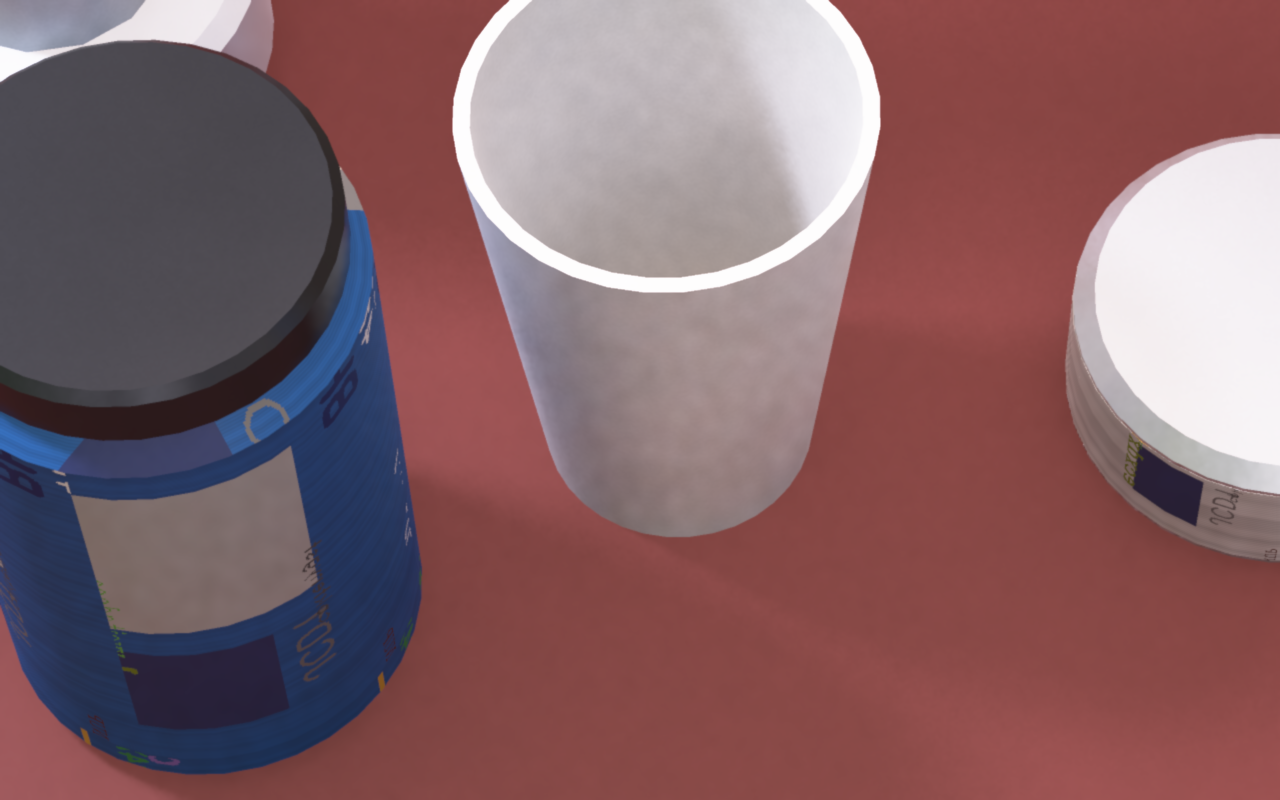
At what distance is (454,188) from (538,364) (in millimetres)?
100

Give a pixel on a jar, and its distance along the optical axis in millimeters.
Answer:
[193, 413], 701 millimeters

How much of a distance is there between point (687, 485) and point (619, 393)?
0.041 meters

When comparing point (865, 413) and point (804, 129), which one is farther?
point (865, 413)

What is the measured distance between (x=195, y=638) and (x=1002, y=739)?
162mm

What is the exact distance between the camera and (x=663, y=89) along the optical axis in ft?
2.644

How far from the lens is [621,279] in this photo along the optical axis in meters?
0.739

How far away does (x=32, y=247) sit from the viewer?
70.9 cm

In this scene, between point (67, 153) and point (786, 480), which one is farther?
point (786, 480)

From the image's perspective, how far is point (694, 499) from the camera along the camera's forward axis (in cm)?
82.0

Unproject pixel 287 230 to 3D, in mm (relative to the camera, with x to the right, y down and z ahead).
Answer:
(-60, -29, 709)

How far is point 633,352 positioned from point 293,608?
78mm

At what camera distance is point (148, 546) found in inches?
28.68

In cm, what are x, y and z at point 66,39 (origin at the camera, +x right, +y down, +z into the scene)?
(-11.9, -7.5, 85.9)

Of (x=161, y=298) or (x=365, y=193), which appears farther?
(x=365, y=193)

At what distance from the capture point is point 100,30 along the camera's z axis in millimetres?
862

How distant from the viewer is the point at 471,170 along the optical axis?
0.752 m

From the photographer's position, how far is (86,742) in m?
0.810
